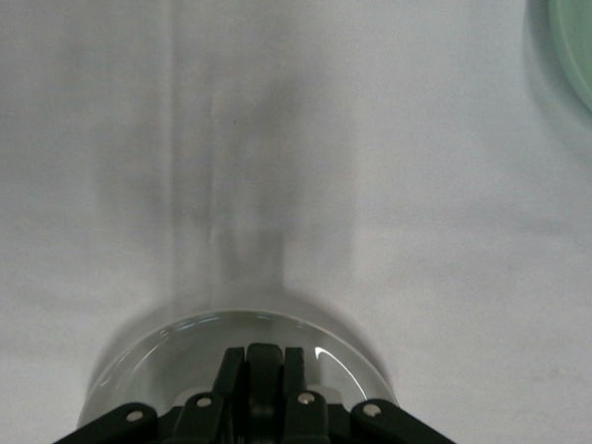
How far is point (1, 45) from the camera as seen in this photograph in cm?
19.6

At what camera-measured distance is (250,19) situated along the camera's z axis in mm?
198

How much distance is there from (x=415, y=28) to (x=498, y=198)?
100mm

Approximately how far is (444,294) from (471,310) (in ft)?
0.061

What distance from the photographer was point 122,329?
21.3 centimetres

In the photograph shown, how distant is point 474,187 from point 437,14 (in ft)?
0.301

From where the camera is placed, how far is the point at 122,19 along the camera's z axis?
197 mm

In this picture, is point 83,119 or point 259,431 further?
point 83,119

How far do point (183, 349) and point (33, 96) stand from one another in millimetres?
155

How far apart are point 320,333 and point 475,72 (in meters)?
0.160

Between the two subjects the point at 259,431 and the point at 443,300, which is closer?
the point at 259,431

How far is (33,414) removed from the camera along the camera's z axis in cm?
21.9

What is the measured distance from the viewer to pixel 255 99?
0.203 m

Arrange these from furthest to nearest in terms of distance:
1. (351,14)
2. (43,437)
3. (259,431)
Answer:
(43,437), (351,14), (259,431)

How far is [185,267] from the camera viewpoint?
0.211m

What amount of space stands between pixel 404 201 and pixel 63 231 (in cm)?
18.5

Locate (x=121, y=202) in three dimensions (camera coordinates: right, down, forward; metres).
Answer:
(-0.094, -0.010, 0.206)

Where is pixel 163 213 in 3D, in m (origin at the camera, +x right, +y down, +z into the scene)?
(-0.071, -0.005, 0.208)

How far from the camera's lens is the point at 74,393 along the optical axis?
8.54 inches

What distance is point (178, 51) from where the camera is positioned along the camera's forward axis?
199 mm

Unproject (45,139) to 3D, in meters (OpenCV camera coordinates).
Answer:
(-0.132, -0.044, 0.202)

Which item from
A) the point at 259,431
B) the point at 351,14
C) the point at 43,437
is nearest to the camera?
the point at 259,431
